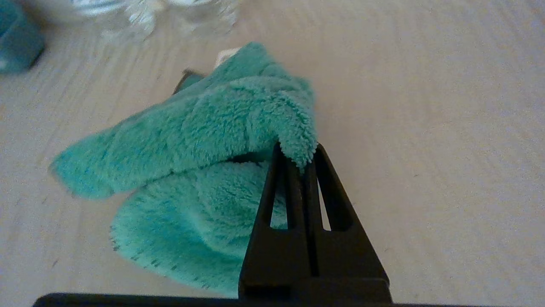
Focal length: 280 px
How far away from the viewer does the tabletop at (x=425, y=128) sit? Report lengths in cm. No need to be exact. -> It's 20 cm away.
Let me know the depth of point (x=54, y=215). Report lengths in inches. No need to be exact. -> Looks like 7 in.
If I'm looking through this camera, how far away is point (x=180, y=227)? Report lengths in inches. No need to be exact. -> Looks like 6 in.
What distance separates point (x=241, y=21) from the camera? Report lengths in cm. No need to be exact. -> 28 cm from the camera.
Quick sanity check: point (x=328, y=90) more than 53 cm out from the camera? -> no
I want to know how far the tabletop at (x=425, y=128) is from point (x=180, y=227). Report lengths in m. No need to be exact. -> It's about 0.18 m.
